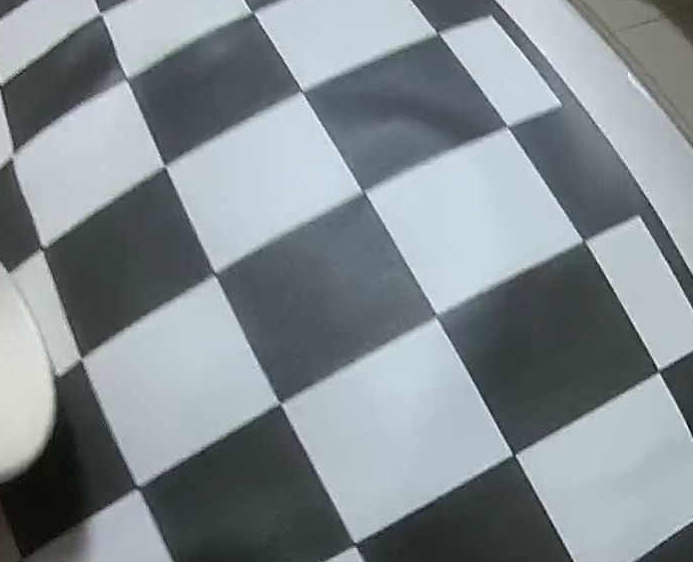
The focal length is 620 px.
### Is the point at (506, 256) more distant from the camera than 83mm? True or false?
true

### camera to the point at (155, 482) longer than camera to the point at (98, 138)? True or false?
false

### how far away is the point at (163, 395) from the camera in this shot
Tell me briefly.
About 151mm from the camera.

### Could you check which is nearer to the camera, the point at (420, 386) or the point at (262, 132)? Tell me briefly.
The point at (420, 386) is closest.

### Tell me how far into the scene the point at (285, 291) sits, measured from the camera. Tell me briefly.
Roughly 155mm.

